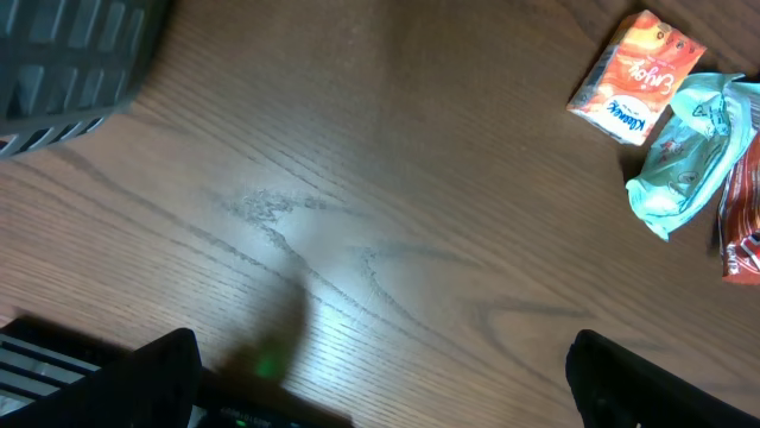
Q: the orange packet at (634, 77), width
Answer in centimetres.
A: 5.5cm
Q: Give me the depth of the teal packet at (688, 155). Answer in centimetres.
A: 27.5cm
Q: Please report the distance between the lens and the orange packet at (634, 77). Answer in centimetres.
A: 25.5cm
